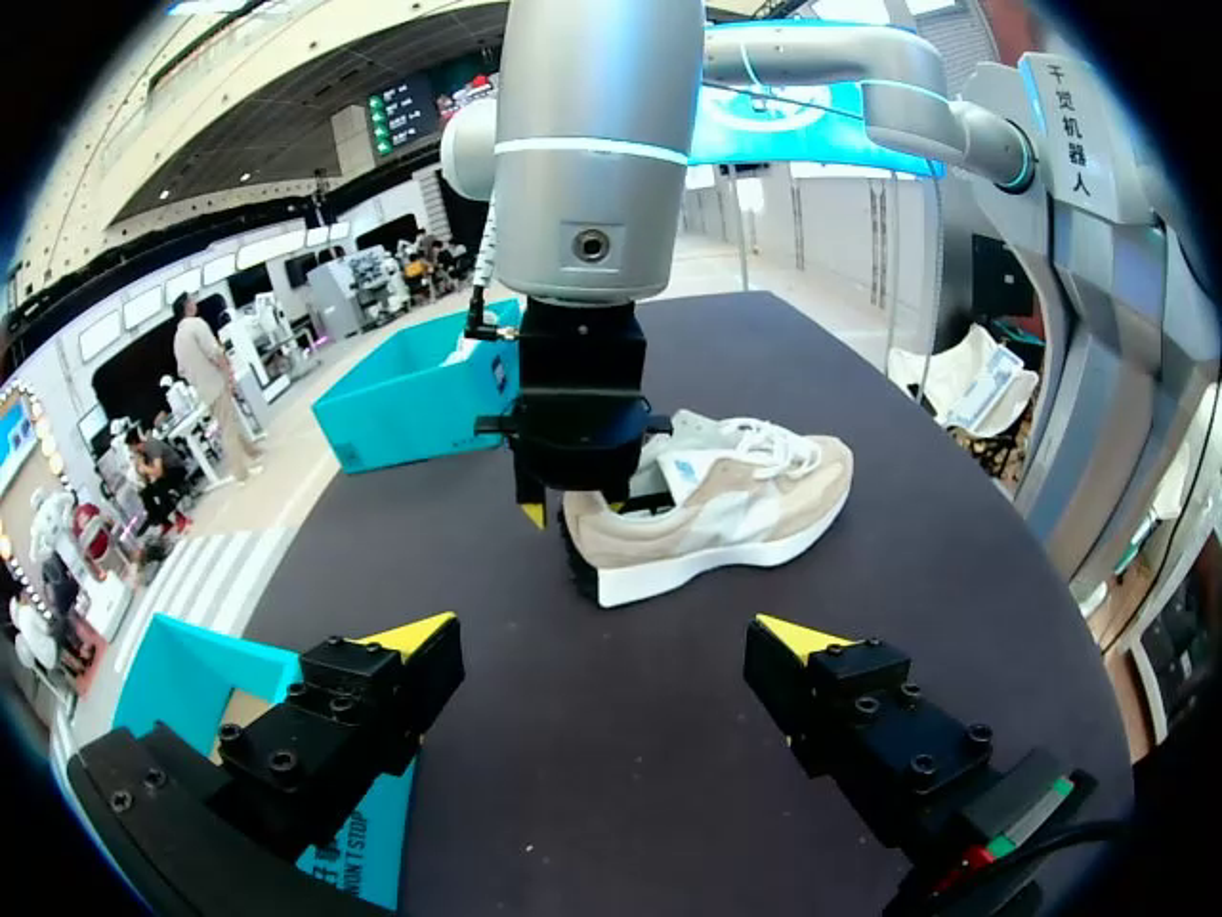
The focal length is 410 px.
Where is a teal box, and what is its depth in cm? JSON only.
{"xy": [405, 409], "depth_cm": 52.5}
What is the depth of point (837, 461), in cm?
32.6
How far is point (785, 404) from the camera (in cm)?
53.6
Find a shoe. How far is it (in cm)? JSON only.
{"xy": [753, 491], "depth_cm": 30.3}
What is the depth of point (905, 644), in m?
0.23
